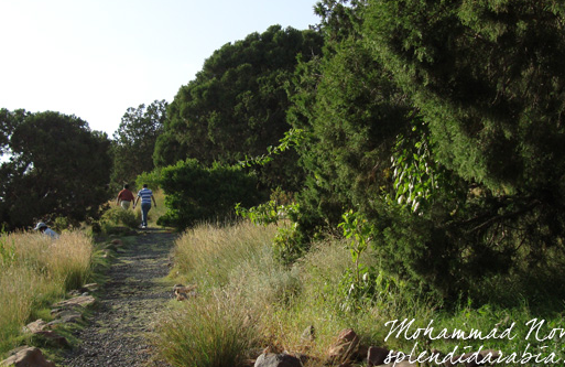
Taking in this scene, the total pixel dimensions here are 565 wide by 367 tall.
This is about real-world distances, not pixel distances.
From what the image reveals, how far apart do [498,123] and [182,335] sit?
345 cm

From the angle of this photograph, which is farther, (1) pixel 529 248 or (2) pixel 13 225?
(2) pixel 13 225

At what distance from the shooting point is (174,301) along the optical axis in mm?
9482

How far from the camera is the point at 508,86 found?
5821 mm

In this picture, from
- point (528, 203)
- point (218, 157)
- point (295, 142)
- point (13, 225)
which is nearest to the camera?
point (528, 203)

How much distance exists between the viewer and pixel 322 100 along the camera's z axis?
7733 mm

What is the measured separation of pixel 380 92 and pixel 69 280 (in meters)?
6.71

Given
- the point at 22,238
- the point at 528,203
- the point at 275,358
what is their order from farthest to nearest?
the point at 22,238 → the point at 528,203 → the point at 275,358

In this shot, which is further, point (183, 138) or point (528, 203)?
point (183, 138)

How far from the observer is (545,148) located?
549 centimetres

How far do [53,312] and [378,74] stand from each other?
5.37m

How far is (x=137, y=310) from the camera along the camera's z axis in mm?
9349

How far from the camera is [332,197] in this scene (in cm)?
977

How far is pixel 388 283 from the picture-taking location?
7.03 metres

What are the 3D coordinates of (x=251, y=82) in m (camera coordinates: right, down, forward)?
(-1.38, -4.51, 28.87)

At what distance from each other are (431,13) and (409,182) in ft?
6.67

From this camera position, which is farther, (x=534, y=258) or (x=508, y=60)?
(x=534, y=258)

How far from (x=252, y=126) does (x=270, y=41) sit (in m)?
5.09

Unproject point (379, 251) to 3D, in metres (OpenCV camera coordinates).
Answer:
(0.99, 0.70, 6.77)

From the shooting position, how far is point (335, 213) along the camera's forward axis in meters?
9.96

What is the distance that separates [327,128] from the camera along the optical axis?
757 centimetres

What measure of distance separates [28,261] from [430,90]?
796cm

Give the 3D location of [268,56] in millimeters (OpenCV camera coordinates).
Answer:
(-656, -5769, 29493)
